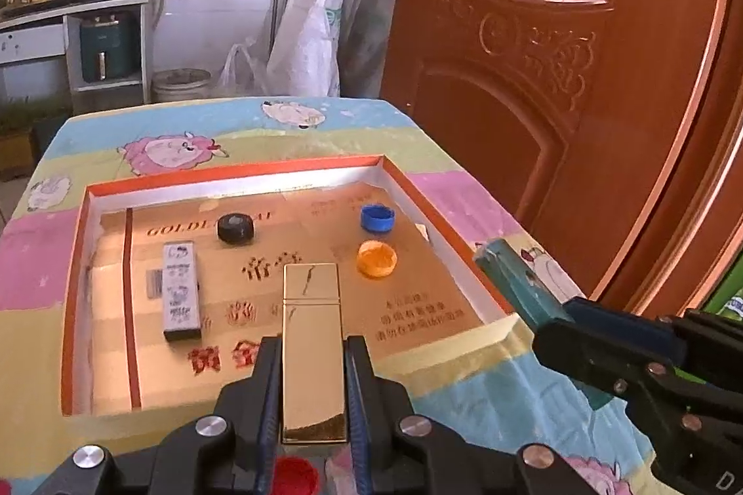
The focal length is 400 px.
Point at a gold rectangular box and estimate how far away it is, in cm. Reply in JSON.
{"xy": [313, 337], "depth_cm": 11.5}
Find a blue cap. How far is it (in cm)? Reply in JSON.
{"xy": [378, 219], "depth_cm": 33.8}
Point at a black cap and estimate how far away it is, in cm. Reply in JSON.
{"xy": [237, 225], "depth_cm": 31.8}
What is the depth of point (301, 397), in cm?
10.3
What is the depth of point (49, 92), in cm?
149.8
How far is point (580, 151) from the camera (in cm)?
54.2
